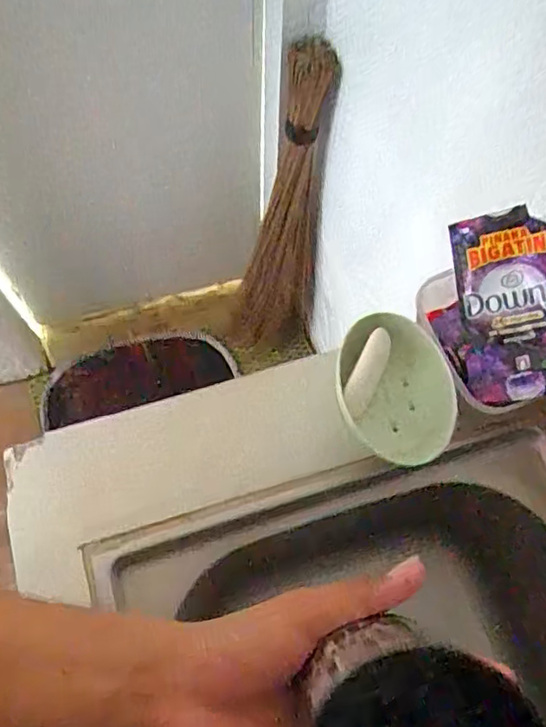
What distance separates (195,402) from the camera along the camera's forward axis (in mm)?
494

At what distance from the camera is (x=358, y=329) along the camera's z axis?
48.0 cm

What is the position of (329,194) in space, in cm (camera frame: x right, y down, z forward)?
(11.7, -35.3, 123.1)

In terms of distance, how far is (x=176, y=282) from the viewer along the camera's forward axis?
1553 millimetres

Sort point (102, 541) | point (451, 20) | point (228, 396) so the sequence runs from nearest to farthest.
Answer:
point (102, 541) < point (228, 396) < point (451, 20)

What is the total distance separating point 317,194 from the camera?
4.031 ft

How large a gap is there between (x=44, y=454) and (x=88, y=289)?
40.74 inches

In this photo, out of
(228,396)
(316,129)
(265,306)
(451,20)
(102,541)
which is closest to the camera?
(102,541)

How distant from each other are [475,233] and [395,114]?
0.69 m

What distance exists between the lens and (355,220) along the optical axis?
1314 mm

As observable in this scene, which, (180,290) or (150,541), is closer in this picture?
(150,541)

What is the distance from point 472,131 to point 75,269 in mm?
908

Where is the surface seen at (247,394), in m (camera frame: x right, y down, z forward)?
(-0.022, 0.027, 0.491)

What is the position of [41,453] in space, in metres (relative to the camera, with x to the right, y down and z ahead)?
(-0.194, 0.076, 0.479)

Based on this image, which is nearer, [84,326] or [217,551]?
[217,551]

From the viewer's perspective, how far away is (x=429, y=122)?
43.87 inches

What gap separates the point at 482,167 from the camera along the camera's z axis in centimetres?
122.9

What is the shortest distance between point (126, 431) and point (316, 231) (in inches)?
36.92

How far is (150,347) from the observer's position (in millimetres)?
1462

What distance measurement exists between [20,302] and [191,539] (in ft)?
3.56

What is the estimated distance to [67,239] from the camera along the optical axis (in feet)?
4.15

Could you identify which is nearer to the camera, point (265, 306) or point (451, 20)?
point (451, 20)

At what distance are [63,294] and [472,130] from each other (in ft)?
3.24
